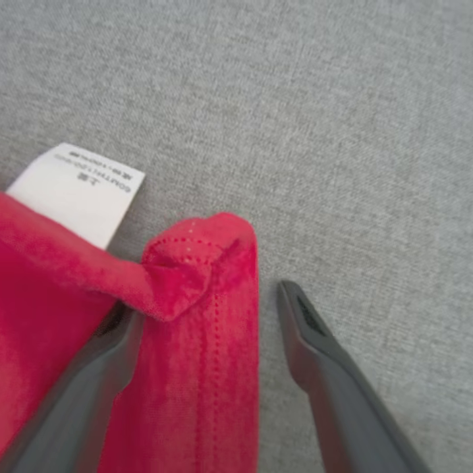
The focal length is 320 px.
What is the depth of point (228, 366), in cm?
9.4
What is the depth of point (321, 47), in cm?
11.3
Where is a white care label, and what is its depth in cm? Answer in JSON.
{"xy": [93, 195], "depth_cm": 9.3}
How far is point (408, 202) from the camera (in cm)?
10.4
